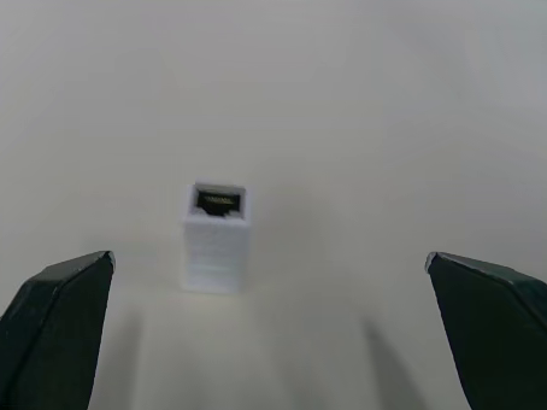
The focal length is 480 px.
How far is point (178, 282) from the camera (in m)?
0.16
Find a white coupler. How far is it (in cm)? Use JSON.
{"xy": [216, 239], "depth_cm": 14.2}
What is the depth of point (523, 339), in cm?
7.1
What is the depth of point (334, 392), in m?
0.13
